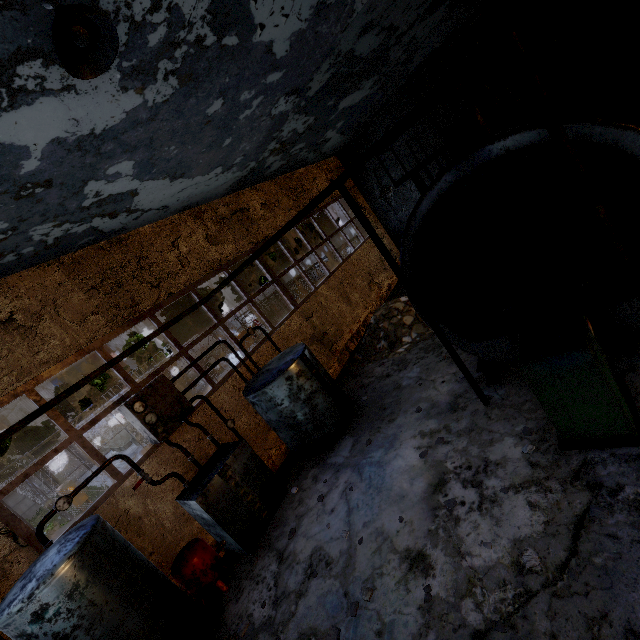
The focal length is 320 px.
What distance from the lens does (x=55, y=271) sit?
648cm

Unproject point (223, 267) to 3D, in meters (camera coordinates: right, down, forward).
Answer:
(-2.82, -1.54, 9.37)

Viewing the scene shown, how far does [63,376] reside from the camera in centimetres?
7950

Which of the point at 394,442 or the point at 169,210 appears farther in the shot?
the point at 169,210

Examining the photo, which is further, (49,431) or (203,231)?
(49,431)

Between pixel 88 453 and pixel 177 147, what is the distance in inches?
232

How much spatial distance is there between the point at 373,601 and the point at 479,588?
1370 millimetres

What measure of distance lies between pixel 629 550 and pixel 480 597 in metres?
1.49

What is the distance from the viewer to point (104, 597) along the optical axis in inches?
171

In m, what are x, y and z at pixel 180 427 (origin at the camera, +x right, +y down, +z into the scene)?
(-3.08, 2.37, 7.05)

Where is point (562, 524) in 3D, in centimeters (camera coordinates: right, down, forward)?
(264, 223, 348)

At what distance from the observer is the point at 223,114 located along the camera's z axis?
6.02 meters

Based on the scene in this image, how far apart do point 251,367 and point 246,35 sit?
6880mm

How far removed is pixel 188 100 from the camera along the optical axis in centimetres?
500

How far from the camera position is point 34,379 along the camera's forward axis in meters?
5.74

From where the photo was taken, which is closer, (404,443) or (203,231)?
(404,443)

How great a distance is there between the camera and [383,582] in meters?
4.18

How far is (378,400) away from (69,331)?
6839 millimetres

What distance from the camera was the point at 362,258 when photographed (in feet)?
48.4

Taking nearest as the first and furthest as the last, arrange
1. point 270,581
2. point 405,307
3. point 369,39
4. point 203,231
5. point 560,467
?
point 560,467 < point 270,581 < point 369,39 < point 203,231 < point 405,307

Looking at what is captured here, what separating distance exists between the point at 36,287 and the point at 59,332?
977 mm

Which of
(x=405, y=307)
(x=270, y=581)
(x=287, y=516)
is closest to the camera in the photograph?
(x=270, y=581)

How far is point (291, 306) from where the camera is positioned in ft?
35.3
